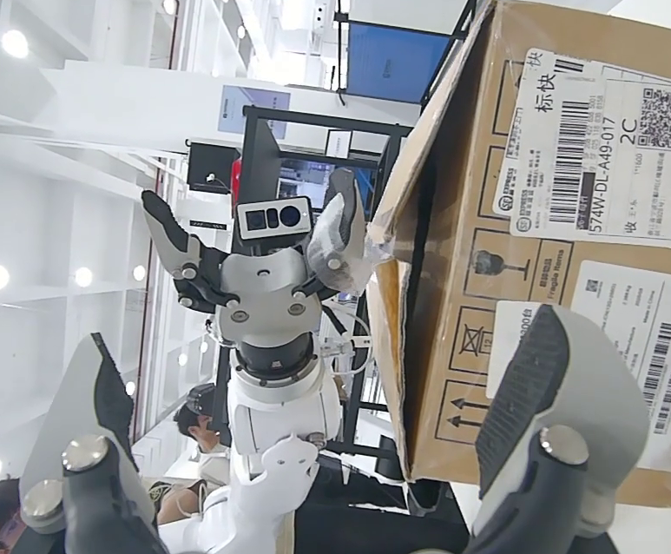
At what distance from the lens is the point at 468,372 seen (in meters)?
0.21

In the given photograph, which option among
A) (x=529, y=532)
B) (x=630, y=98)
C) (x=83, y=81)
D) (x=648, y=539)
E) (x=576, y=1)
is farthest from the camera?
(x=83, y=81)

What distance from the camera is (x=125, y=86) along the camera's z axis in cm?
406.7

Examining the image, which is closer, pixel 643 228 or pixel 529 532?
pixel 529 532

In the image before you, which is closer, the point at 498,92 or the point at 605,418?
the point at 605,418

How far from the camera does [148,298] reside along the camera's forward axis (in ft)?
18.33

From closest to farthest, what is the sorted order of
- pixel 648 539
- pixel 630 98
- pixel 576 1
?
pixel 630 98
pixel 648 539
pixel 576 1

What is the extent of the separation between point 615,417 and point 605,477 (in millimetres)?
10

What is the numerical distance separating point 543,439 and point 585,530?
0.02 meters

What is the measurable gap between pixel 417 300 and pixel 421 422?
72 millimetres

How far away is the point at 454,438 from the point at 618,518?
0.19m

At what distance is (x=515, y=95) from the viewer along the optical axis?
0.20 m

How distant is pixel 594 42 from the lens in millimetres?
191

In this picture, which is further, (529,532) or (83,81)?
(83,81)

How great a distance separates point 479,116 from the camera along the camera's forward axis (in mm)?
197

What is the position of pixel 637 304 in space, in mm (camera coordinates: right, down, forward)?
(146, 15, 202)

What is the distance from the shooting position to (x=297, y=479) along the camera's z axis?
0.38 m

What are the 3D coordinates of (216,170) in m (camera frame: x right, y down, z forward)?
(-1.227, -1.019, 4.258)

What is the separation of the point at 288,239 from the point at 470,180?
0.581 feet

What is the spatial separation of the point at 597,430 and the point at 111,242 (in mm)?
5823

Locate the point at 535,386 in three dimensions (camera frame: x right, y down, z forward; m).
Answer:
(0.039, 0.022, 0.082)

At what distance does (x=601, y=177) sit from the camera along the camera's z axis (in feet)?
0.65

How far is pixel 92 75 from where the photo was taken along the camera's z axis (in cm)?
403.0
